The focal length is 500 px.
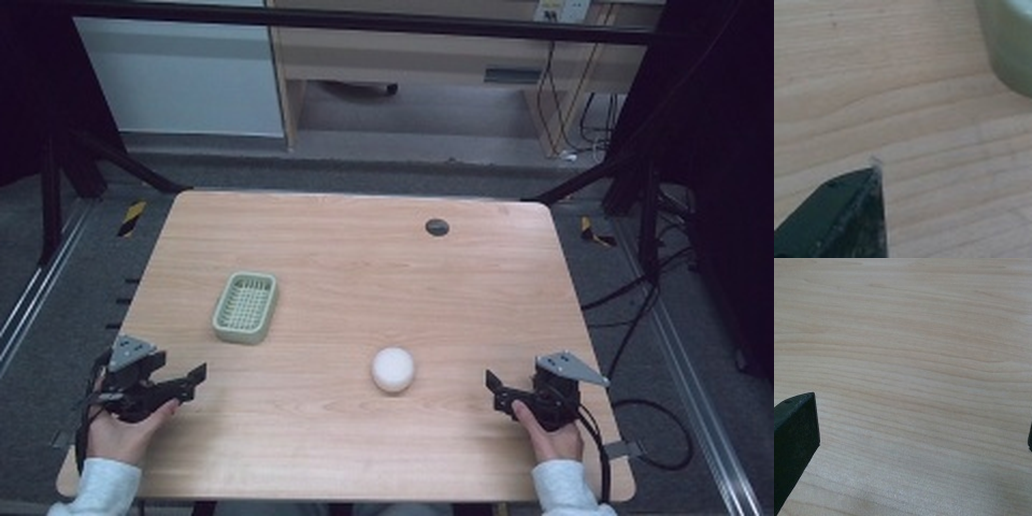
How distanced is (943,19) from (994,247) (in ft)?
0.328

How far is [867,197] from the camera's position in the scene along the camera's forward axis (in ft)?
0.295

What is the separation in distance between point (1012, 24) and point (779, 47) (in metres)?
0.088

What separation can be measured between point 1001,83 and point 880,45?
48mm

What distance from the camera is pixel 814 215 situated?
3.25 inches

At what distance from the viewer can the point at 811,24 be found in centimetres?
20.7

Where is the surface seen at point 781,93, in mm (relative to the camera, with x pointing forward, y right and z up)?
(185, -40, 12)

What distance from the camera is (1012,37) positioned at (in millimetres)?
163

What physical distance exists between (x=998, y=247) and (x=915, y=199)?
3.0cm

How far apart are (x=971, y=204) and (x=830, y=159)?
0.155ft

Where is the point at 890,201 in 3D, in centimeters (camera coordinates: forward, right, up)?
(15.6, -0.3, -2.2)

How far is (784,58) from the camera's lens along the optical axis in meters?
0.196

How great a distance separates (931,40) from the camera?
0.197 meters

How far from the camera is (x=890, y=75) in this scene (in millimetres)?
187

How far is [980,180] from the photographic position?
0.514 ft

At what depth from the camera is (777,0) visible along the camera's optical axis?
0.707ft

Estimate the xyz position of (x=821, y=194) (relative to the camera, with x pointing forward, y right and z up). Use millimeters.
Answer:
(90, -14, -12)
